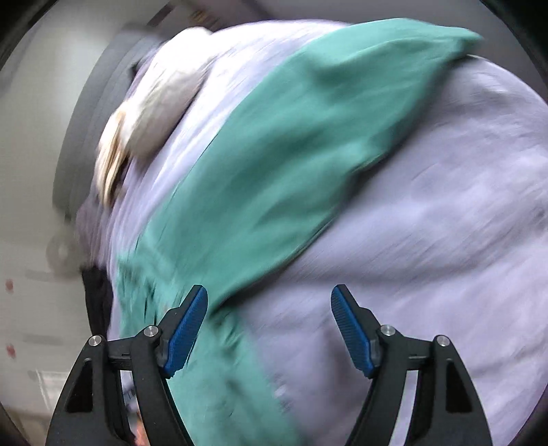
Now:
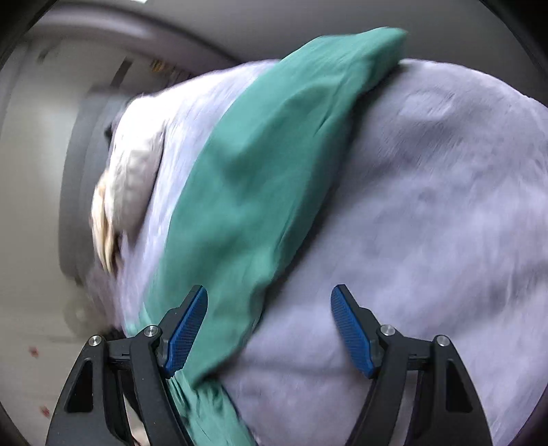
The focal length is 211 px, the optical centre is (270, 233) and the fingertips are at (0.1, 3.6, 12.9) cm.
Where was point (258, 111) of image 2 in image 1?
[357, 42]
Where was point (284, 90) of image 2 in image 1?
[384, 36]
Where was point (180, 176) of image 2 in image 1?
[234, 92]
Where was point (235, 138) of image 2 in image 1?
[333, 54]
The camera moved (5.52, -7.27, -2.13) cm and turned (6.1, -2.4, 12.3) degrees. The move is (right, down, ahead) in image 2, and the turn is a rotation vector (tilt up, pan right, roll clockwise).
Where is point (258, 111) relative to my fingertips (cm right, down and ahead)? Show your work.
Same point in image 1: (357, 42)
Lens distortion: too large to triangulate
Estimated depth ~ 15.0 cm
Right of the camera ~ -1.0 cm
Down from the camera ~ -9.9 cm
Offset = (right, down, depth) - fingertips = (-1.0, -9.9, 15.0) - (0.1, 3.6, 12.9) = (-1.1, -13.5, 2.1) cm
Is that point where the fingertips would close? no
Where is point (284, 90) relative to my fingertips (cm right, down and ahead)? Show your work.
Same point in image 1: (384, 36)
Lens distortion: too large to triangulate
Estimated depth ~ 13.6 cm
Right of the camera ~ 1.1 cm
Down from the camera ~ -11.1 cm
Offset = (right, down, depth) - fingertips = (1.1, -11.1, 13.6) - (0.1, 3.6, 12.9) = (1.0, -14.7, 0.7) cm
Is that point where the fingertips would close? no
